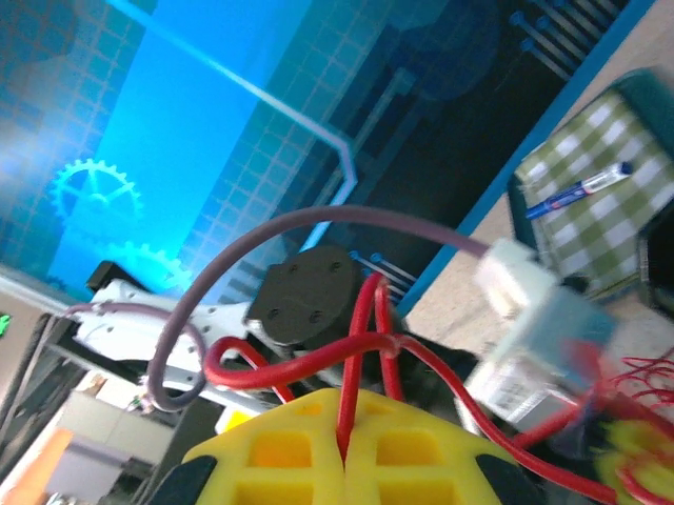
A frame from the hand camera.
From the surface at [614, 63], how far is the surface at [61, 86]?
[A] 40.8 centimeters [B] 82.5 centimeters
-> [B]
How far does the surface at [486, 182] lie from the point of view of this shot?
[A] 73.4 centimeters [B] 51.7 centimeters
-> [A]
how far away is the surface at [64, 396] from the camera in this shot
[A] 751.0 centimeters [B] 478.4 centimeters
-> [B]
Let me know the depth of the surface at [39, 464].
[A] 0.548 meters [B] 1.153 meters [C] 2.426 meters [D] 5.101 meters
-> [D]
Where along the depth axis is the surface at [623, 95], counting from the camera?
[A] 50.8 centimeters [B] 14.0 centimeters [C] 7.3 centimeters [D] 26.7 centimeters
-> [A]
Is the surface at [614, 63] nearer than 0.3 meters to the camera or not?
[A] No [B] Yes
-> [A]
